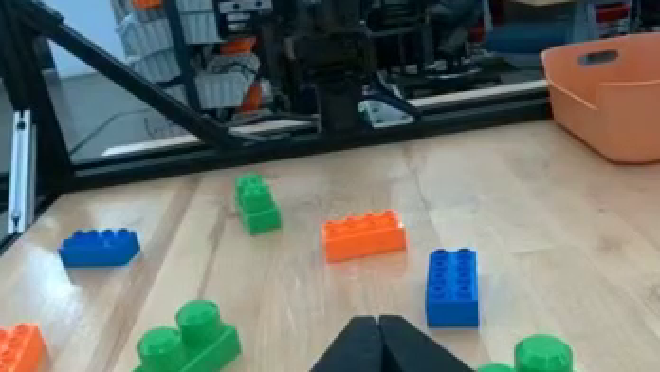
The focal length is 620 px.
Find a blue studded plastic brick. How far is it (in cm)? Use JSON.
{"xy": [452, 287], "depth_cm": 38.5}
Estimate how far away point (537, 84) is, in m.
0.78
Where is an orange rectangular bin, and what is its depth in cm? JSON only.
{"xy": [649, 90], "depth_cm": 51.3}
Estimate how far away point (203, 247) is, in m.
0.54
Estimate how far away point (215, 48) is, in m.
3.14
